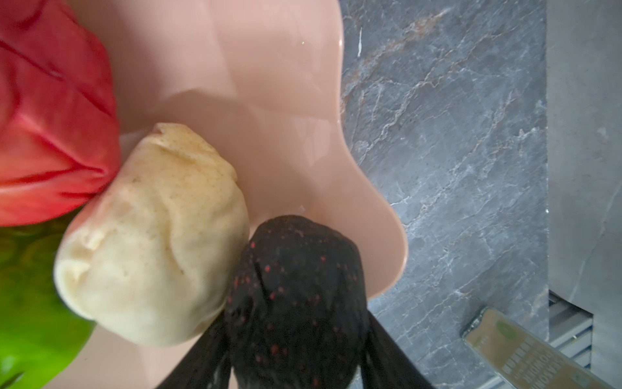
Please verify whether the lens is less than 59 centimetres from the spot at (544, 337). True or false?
true
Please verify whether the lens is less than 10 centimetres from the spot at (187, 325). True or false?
true
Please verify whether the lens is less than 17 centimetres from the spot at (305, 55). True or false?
true
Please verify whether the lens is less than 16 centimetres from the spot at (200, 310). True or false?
true
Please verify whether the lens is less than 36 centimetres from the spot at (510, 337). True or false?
true
